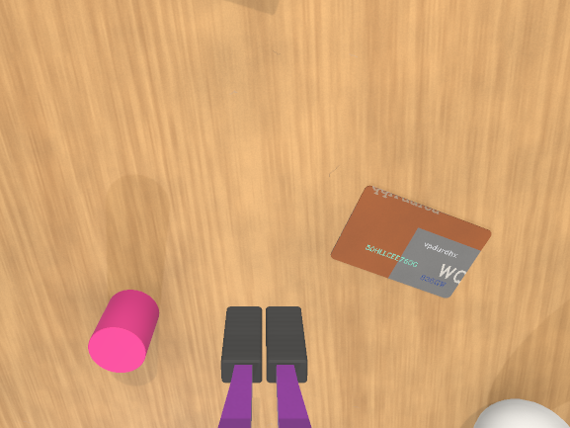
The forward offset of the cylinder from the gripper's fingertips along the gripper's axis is 0.11 m.
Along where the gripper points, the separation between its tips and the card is 0.14 m.
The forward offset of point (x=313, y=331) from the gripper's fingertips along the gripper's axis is 0.15 m.
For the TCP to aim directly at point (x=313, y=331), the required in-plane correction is 0.04 m to the right and 0.13 m down.
